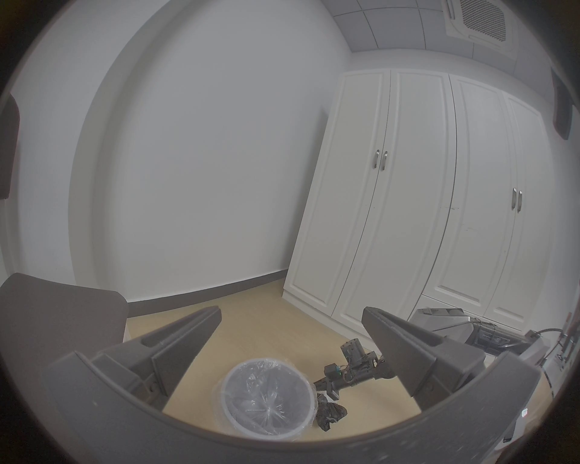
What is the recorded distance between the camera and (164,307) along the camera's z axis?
62.9cm

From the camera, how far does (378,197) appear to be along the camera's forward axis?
745 mm

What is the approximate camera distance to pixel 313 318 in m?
0.970

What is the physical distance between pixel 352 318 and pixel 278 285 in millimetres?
677

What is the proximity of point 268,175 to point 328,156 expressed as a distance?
0.399 meters

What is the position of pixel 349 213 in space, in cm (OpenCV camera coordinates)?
(33.7, -10.9, 84.0)

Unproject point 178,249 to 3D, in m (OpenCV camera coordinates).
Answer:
(-0.524, 0.078, 0.643)

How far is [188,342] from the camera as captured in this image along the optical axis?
0.186 ft

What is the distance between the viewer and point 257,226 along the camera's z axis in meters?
1.008

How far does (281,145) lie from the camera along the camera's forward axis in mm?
940

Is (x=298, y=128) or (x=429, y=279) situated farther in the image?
(x=298, y=128)

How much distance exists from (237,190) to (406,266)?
0.960m

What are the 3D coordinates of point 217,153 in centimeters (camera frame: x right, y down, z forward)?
(-34.0, -37.4, 65.4)

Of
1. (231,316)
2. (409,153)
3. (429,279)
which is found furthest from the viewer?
(231,316)

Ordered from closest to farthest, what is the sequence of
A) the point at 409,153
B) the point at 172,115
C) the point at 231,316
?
the point at 172,115, the point at 409,153, the point at 231,316

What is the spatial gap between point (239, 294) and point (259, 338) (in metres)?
0.397

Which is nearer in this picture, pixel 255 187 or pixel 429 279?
pixel 429 279

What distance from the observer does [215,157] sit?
652mm

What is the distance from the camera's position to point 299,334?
799 millimetres

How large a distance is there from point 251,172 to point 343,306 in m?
0.942

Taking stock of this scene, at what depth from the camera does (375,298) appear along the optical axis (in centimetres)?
73.7

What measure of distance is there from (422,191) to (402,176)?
127 mm
